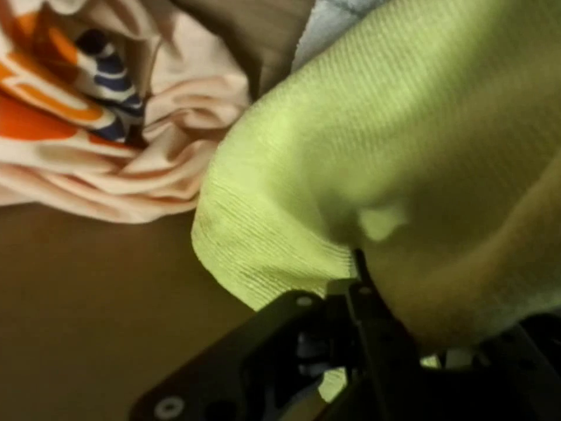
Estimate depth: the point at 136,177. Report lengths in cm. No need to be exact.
About 19 cm
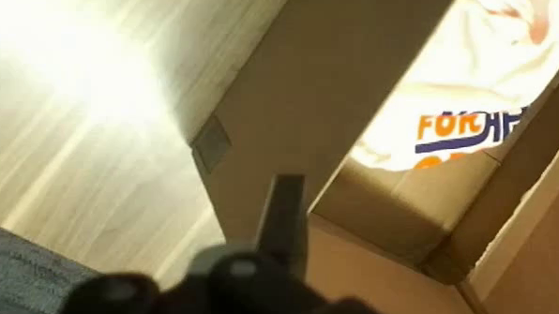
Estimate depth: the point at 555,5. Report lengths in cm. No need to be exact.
About 64 cm
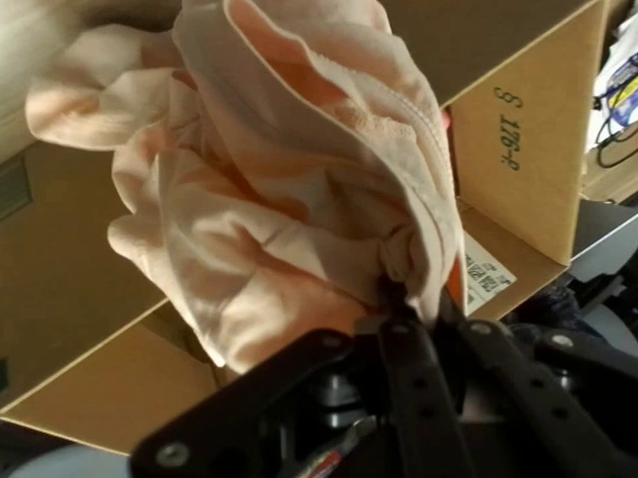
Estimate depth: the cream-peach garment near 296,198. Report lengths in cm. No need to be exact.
About 15 cm
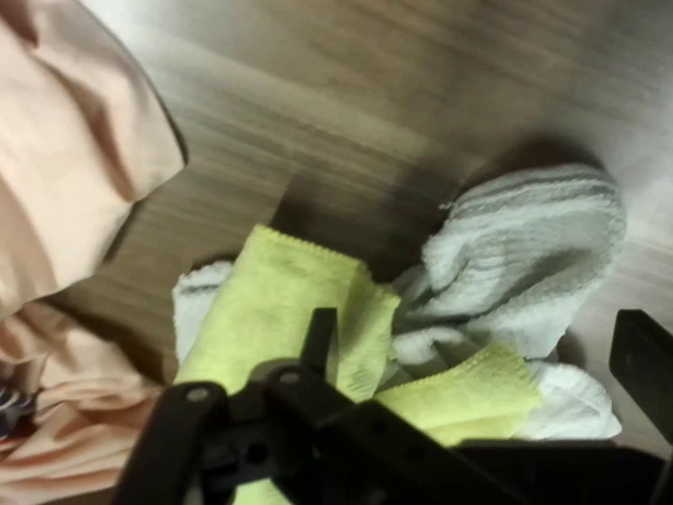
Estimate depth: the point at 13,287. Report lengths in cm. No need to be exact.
About 21 cm
